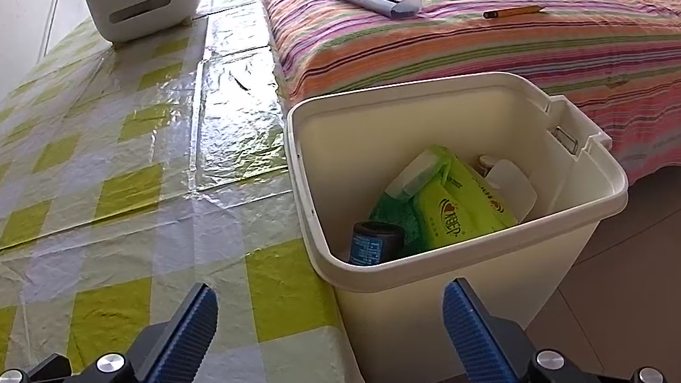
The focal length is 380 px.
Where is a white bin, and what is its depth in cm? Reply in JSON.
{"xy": [352, 144], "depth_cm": 31.4}
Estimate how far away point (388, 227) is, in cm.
30.8
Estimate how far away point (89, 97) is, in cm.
42.0
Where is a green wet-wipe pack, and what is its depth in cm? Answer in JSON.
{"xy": [439, 199], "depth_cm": 28.9}
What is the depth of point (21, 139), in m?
0.38
